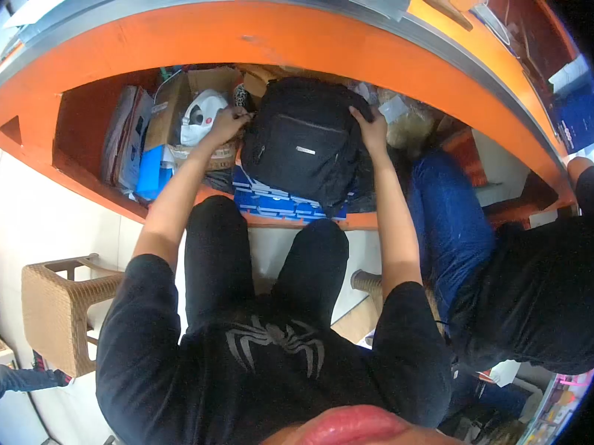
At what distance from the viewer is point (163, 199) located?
12.57 inches

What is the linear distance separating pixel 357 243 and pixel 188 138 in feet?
2.65

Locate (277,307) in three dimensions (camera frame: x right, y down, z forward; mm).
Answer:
(-49, 223, 567)

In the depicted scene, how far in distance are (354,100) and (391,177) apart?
0.19 m

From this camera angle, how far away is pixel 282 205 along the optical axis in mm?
737

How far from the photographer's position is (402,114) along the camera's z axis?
822 mm

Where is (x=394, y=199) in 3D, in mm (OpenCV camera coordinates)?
(182, -43, 397)

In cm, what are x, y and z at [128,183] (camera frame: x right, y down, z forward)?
(-47.9, -11.6, 51.6)

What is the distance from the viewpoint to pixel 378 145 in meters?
0.42

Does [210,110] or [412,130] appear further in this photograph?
[412,130]

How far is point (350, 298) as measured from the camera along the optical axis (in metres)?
0.96

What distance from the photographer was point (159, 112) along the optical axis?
1.804ft

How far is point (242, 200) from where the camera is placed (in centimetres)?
70.7

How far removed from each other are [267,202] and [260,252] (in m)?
0.30

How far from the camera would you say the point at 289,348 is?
0.26 metres

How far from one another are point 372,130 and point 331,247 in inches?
16.53

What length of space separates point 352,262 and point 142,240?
0.88 meters

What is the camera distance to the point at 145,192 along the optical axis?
0.57 m

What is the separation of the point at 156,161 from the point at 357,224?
2.341 feet

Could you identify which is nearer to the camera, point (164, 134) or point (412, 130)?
point (164, 134)
